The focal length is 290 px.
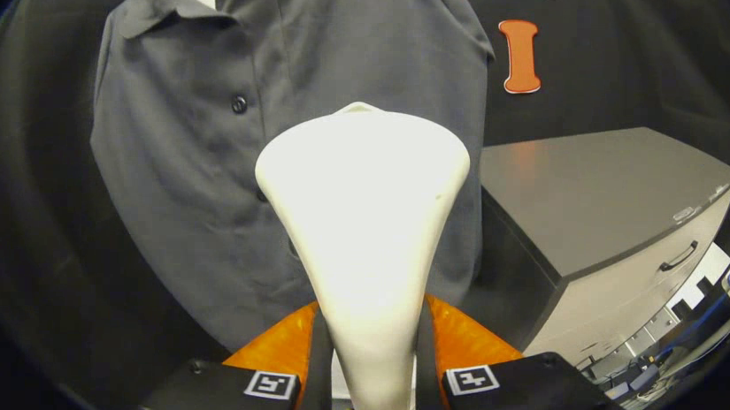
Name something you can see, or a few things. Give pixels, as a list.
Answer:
- white garment steamer (365, 207)
- dark grey polo shirt (214, 118)
- grey cabinet (613, 207)

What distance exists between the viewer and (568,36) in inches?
19.56

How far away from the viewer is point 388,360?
10.6cm

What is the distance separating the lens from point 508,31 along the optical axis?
526 mm

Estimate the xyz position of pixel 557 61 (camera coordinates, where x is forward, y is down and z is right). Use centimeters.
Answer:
(55.0, -43.9, 53.7)

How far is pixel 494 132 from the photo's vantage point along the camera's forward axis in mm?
694

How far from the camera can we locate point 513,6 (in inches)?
18.40

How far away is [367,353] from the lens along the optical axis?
0.351 ft

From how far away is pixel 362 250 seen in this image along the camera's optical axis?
111 millimetres

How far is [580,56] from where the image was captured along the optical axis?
530mm

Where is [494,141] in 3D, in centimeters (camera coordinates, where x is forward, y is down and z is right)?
(71.1, -19.3, 35.7)
